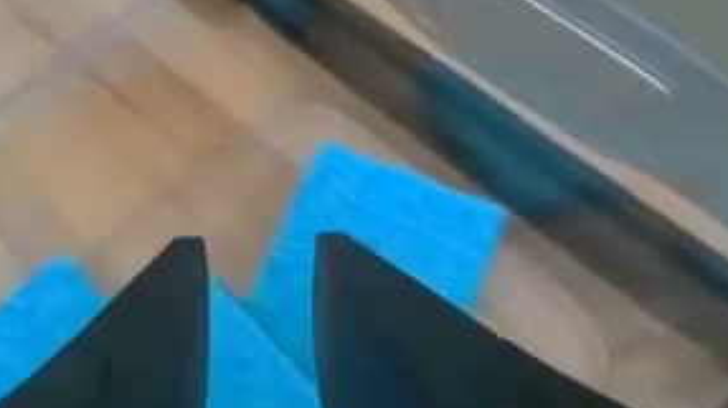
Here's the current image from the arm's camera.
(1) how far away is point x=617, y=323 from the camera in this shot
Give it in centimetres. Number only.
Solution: 27
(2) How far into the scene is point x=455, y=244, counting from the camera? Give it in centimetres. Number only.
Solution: 28
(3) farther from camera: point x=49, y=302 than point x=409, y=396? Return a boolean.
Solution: true
